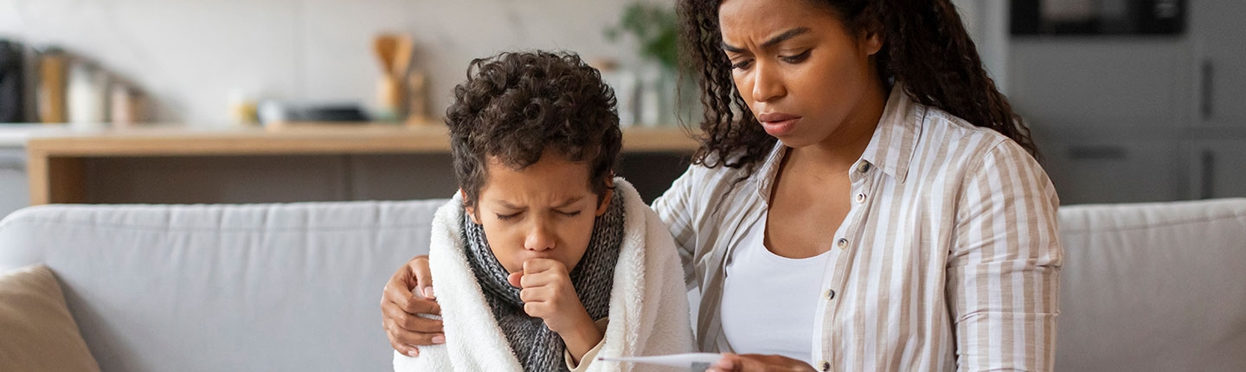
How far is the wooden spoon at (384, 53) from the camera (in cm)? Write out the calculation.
Edges: (387, 33), (383, 72)
Actual span across the line of sight ≈ 15.8 cm
Span in pixels = √((387 − 383)² + (72 − 33)²) = 39 px
Focal length ≈ 1040 px
Depth = focal length × actual span ÷ span in pixels = 1040 × 15.8 ÷ 39 = 421.3 cm
